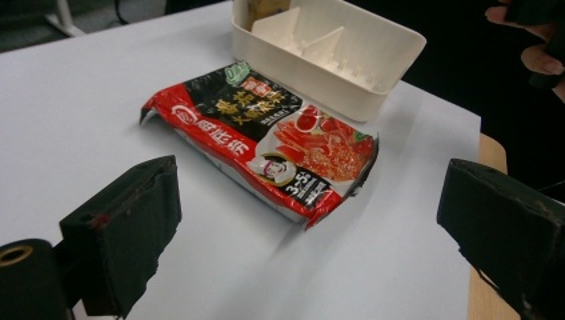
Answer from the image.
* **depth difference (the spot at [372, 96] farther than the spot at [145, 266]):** 258 mm
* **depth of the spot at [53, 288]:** 50 mm
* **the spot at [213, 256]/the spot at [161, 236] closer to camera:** the spot at [161, 236]
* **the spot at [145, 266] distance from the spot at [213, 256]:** 139 mm
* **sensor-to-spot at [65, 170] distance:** 223 mm
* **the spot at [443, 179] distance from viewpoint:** 328 mm
